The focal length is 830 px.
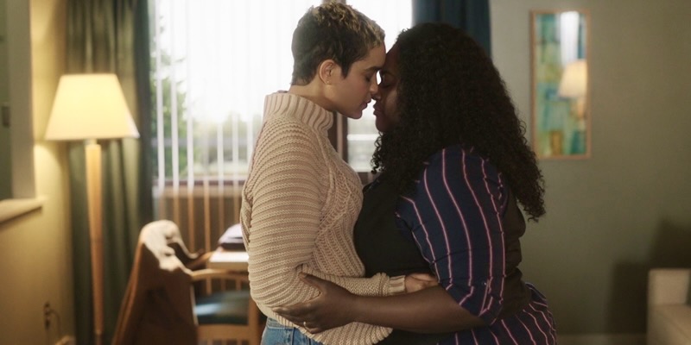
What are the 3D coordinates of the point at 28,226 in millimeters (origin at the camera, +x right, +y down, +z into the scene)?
(-1484, 252, 3881)

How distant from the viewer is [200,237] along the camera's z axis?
4680 mm

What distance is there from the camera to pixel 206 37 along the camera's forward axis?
4.53m

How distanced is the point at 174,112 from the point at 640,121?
258 cm

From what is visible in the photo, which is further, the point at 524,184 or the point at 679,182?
the point at 679,182

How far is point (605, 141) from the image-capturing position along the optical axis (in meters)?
4.62

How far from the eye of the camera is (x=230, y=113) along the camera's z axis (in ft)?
14.9

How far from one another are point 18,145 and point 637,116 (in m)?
3.26

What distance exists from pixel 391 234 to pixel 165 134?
3.21 m

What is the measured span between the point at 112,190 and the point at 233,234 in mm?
902

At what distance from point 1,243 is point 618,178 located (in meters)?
3.20

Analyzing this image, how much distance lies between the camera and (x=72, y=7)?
4.43 meters

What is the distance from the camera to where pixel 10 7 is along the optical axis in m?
3.94

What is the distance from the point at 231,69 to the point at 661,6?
239 cm

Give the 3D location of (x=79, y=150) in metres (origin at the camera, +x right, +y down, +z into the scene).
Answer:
(-1.43, -0.12, 4.47)

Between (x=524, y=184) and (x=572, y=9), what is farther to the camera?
(x=572, y=9)

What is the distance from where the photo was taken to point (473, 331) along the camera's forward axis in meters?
1.57

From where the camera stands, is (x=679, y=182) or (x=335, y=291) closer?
(x=335, y=291)

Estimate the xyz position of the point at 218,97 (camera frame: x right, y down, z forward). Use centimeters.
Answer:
(-69, -41, 455)

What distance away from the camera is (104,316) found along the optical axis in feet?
15.1

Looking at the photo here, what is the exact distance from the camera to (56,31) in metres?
4.32
